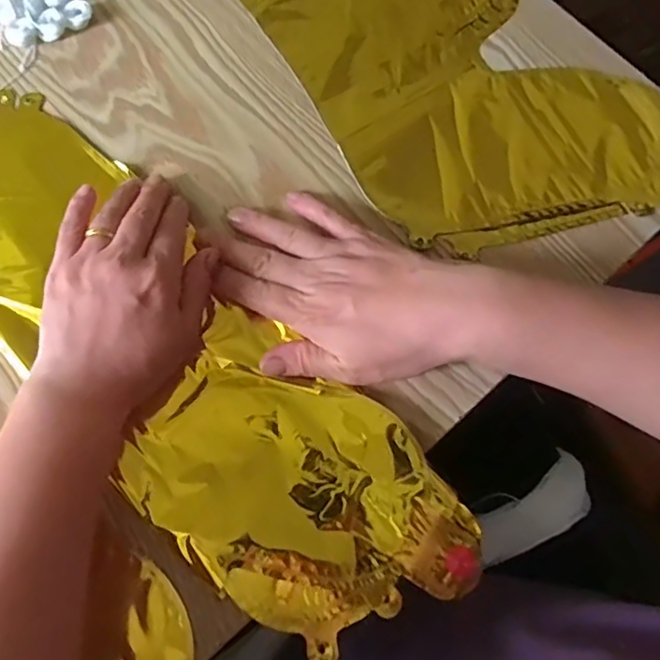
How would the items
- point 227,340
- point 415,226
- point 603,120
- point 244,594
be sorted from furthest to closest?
point 603,120, point 415,226, point 227,340, point 244,594

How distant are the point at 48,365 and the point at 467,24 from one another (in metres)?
0.39

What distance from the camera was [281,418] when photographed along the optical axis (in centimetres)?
34.1

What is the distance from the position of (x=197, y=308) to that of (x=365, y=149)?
0.17 meters

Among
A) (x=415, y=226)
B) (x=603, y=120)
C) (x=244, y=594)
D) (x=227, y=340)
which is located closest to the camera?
(x=244, y=594)

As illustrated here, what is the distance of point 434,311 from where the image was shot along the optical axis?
310mm

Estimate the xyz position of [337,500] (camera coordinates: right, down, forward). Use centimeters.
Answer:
(0.3, 9.5, 33.3)

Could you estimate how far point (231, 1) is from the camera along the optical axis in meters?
0.42

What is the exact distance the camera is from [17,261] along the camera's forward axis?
34.7 cm

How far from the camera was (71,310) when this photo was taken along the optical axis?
292 millimetres

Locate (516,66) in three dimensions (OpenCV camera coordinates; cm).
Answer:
(14.0, -20.0, 44.0)

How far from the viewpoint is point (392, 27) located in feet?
1.41

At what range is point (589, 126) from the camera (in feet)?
1.39

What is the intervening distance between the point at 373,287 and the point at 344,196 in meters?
0.10

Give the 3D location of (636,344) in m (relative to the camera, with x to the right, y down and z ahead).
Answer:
(0.150, 0.006, 0.302)

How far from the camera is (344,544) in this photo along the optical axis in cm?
32.7

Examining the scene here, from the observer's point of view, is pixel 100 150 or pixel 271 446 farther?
pixel 100 150

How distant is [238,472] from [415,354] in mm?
120

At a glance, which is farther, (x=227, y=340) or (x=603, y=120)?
(x=603, y=120)

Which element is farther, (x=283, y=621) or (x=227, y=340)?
(x=227, y=340)

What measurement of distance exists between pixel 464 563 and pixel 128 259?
24.4 centimetres

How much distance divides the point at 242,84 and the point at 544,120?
8.56 inches

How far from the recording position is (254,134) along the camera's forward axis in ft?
1.29
